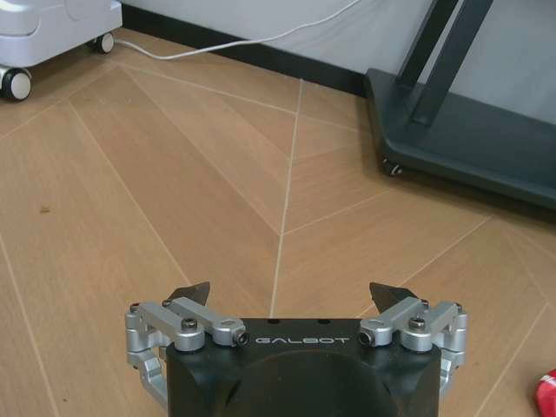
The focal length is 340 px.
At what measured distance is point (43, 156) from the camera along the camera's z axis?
462 mm

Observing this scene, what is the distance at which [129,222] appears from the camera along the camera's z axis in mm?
414

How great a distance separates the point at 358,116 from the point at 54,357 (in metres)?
0.778

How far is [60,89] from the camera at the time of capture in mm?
600

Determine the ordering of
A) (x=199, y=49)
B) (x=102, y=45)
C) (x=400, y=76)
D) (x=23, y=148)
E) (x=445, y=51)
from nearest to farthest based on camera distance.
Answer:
(x=23, y=148)
(x=445, y=51)
(x=102, y=45)
(x=400, y=76)
(x=199, y=49)

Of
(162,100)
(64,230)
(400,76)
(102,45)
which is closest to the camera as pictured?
(64,230)

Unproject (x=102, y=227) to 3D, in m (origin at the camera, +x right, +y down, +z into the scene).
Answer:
(-0.202, 0.019, 0.397)

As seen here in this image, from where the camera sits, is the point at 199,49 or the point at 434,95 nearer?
the point at 434,95

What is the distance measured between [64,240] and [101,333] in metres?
0.124

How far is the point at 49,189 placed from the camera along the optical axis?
0.420 metres

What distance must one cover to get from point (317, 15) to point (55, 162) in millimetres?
698

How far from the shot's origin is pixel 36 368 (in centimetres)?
27.3

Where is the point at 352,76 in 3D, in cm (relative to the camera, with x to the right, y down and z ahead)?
(21.1, -36.6, 91.3)

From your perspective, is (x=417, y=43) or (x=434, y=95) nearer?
(x=434, y=95)

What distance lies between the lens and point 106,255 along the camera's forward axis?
1.211ft

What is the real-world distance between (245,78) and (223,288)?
25.11 inches

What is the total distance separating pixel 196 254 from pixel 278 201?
0.165 meters

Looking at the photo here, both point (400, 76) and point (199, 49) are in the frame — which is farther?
point (199, 49)

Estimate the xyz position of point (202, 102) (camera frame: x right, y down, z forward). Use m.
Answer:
(-0.148, -0.227, 0.704)

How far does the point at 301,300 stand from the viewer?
396 millimetres

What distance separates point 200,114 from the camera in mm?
664

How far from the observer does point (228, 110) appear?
706mm

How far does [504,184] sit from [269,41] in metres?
0.649
